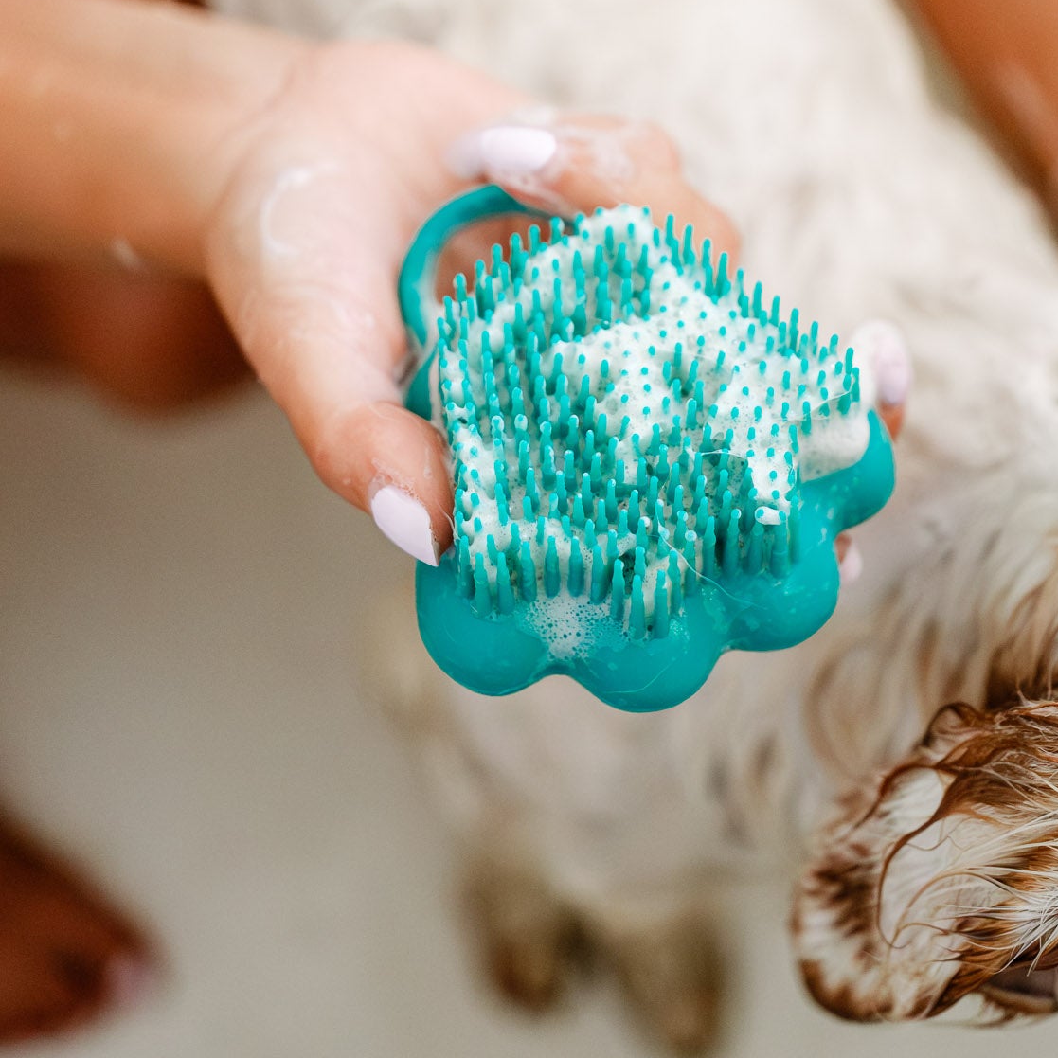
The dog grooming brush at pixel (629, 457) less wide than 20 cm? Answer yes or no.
yes
